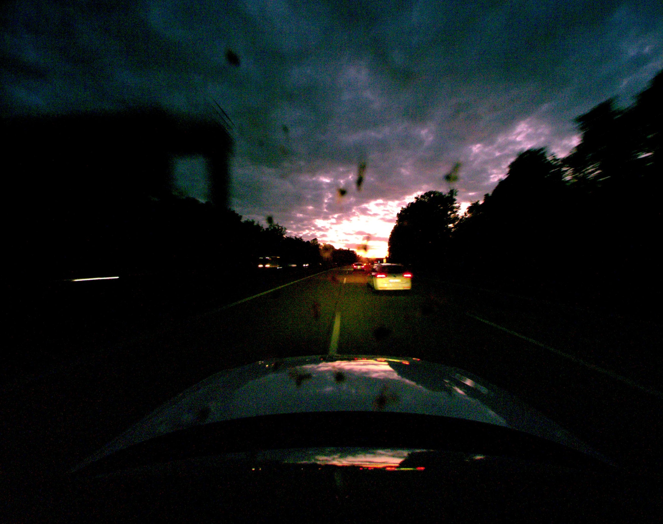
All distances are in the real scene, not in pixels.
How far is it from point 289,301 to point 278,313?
230 centimetres

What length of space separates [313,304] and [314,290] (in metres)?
4.65

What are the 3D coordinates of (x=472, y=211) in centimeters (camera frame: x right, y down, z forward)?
(3981, -1413, 7226)

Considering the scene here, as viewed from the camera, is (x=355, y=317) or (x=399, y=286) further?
(x=399, y=286)

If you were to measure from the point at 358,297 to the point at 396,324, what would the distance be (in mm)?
4576

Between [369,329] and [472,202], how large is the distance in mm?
80571

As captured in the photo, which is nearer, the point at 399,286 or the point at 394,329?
the point at 394,329

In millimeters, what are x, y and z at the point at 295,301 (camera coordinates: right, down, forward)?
(-1599, 1585, 9714)

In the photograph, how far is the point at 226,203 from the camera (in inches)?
493

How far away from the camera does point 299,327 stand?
5770 mm

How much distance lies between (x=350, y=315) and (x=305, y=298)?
3792 mm

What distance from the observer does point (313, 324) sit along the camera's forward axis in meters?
6.01

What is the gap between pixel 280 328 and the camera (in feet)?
18.6

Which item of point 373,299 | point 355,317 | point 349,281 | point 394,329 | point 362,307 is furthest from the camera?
point 349,281

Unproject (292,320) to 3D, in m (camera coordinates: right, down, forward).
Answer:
(-1.12, 1.54, 6.40)

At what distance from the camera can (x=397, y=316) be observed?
6.77m

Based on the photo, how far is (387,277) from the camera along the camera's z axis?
33.2 feet

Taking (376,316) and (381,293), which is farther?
(381,293)

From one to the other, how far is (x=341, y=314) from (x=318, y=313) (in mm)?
754

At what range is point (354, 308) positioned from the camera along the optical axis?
7.97m

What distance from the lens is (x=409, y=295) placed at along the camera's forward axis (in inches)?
426

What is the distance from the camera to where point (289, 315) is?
23.6ft

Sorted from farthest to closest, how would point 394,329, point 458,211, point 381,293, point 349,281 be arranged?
point 458,211 → point 349,281 → point 381,293 → point 394,329
